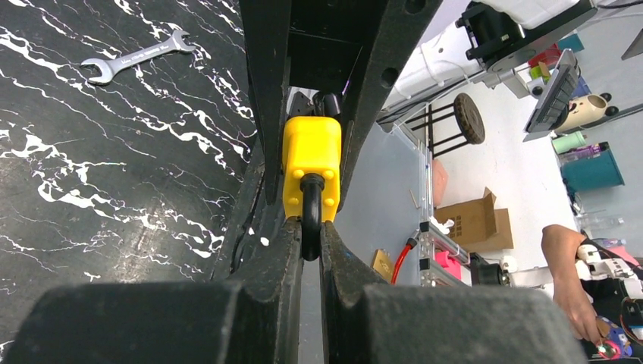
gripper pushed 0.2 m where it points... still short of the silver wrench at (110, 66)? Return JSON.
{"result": true}
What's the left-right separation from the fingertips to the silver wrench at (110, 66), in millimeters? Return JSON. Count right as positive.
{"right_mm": -260}
